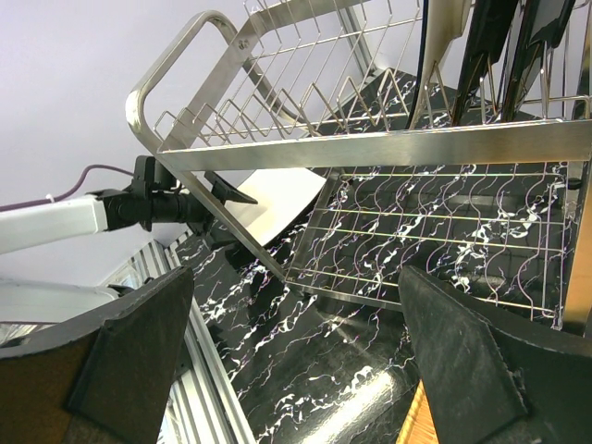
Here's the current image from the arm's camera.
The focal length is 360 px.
Compute the depth of the point at (544, 417) in camera coordinates. [millimetres]
Answer: 64 mm
When you look at this picture and think about how far things are from the camera, which would you say is nearer, the point at (142, 18) or the point at (97, 178)?
Answer: The point at (142, 18)
Determine whether the point at (131, 205) is positioned at a distance of less than 1000 mm from the camera.
Answer: Yep
If you measured straight from the point at (82, 18) to the point at (544, 417) with a ruler, what would you get? [millimetres]
Answer: 830 mm
how far the point at (43, 181) from the point at (131, 205)
[millimetres]
Answer: 307 mm
please estimate depth for the point at (43, 181)
[millimetres]
Answer: 748 mm
What's the distance from my viewpoint to the point at (1, 203)? [millimetres]
Answer: 730 mm
